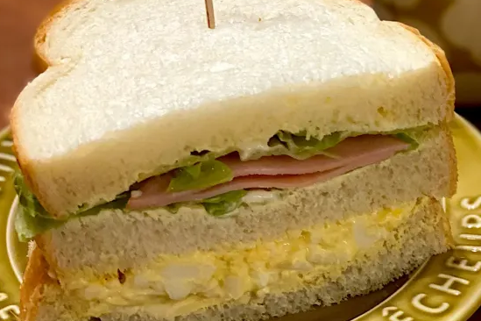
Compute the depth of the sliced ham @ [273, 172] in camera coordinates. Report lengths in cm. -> 35.3 centimeters.
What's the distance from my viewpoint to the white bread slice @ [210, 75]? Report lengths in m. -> 0.352 meters.
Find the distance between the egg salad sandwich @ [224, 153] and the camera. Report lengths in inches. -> 13.7 inches.
